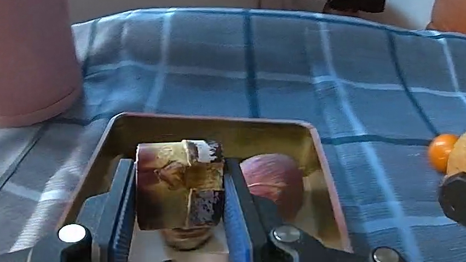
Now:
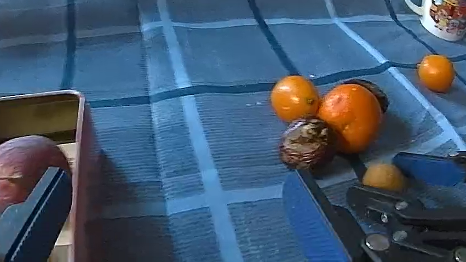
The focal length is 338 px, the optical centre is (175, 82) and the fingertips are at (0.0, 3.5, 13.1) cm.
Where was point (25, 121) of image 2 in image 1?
[226, 144]
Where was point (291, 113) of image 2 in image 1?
[445, 163]
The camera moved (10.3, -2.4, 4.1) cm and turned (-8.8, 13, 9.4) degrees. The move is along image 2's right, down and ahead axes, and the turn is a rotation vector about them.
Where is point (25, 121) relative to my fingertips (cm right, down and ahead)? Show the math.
Same point in image 1: (226, 144)
Lens distortion: too large to triangulate
Estimated depth ≈ 21.9 cm
Right of the camera ≈ -10.5 cm
Down from the camera ≈ 2.8 cm
Offset = (right, down, depth) - fingertips = (-10.5, 2.8, 21.9) - (0.0, 3.5, 13.1) = (-10.5, -0.7, 8.8) cm
Would the fingertips close on that exact spot? no
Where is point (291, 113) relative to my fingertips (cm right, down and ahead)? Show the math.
Same point in image 1: (445, 163)
Lens distortion: too large to triangulate
Estimated depth ≈ 22.8 cm
Right of the camera ≈ 8.2 cm
Down from the camera ≈ 2.2 cm
Offset = (right, down, depth) - fingertips = (8.2, 2.2, 22.8) - (0.0, 3.5, 13.1) = (8.2, -1.3, 9.7) cm
Would the fingertips close on that exact spot? no
